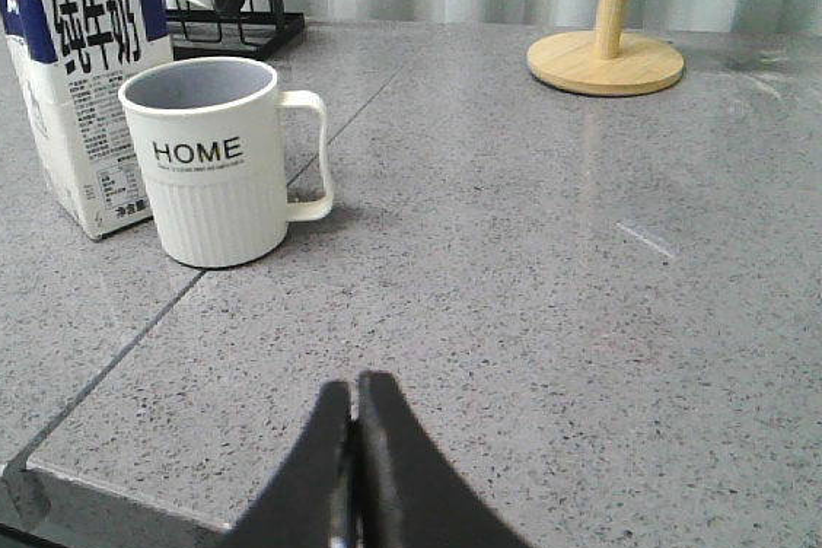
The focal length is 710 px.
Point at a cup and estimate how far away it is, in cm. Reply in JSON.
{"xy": [201, 115], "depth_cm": 33.8}
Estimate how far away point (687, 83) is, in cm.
57.5
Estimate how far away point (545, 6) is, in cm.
74.7
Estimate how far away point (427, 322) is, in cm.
34.1
